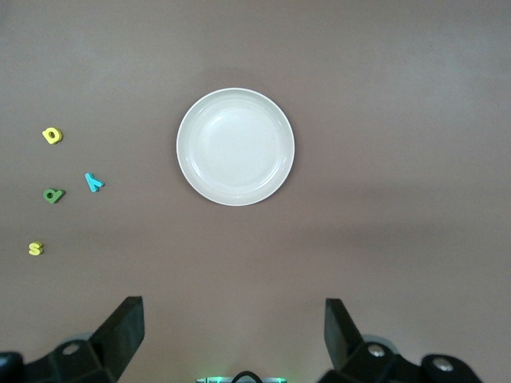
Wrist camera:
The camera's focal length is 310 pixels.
Question: Could a parallel gripper set to 18 inches close around the plate near x=235, y=145? True or false?
Answer: True

